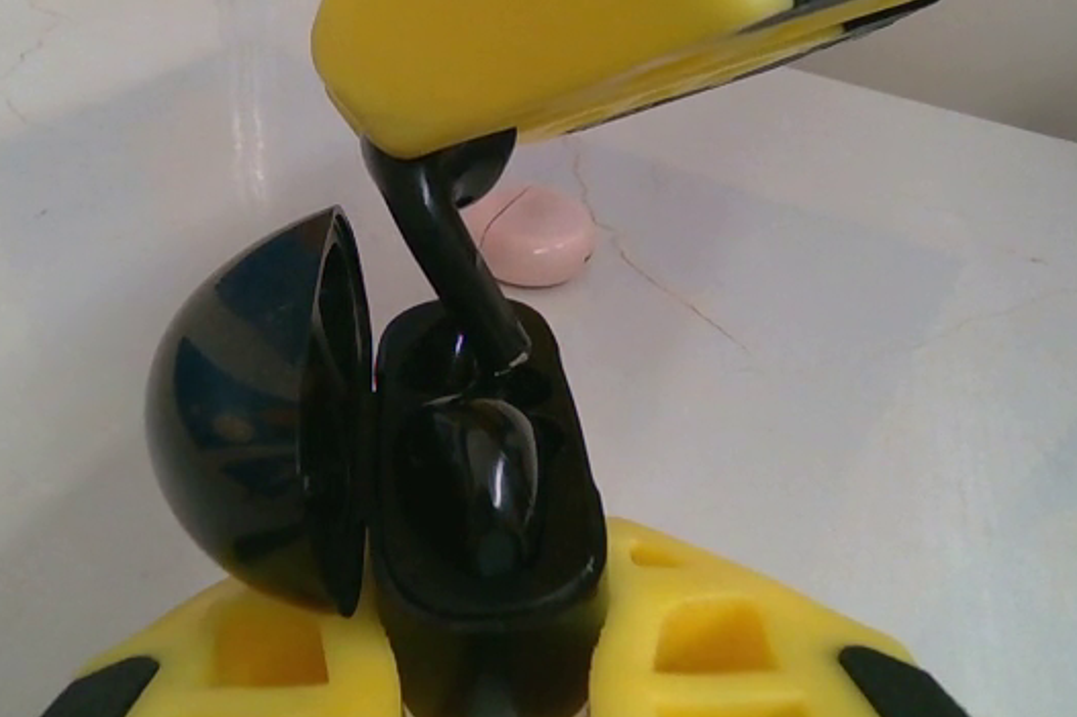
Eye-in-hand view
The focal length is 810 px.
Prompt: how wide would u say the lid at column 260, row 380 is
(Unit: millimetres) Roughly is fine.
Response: 22 millimetres.

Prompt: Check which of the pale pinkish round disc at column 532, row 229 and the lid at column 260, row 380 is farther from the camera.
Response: The pale pinkish round disc.

